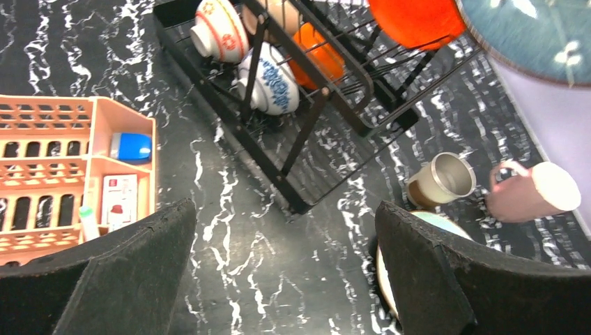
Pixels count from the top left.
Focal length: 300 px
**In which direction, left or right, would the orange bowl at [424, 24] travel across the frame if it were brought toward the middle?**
Left.

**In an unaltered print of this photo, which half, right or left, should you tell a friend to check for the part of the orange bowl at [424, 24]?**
Right.

